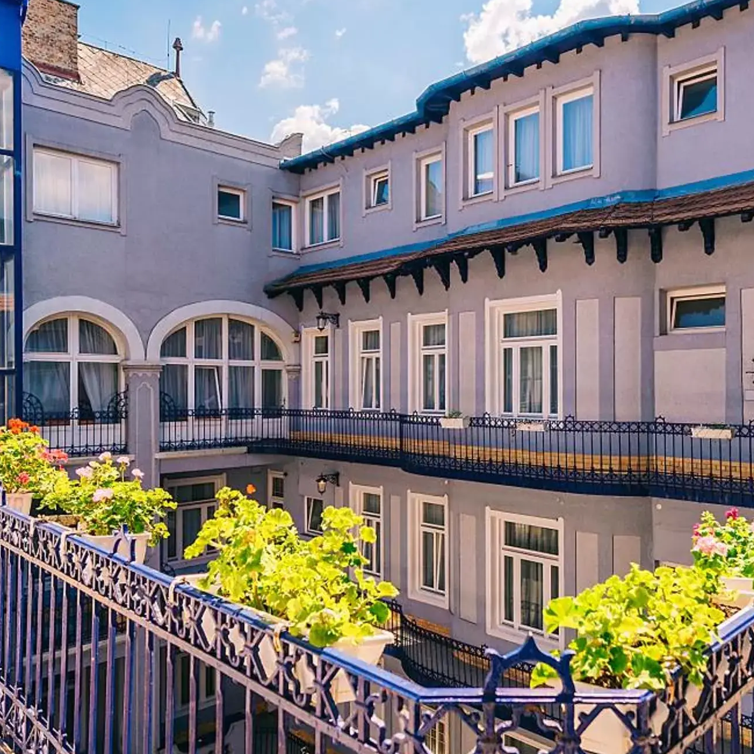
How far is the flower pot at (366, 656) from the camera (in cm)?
281.4
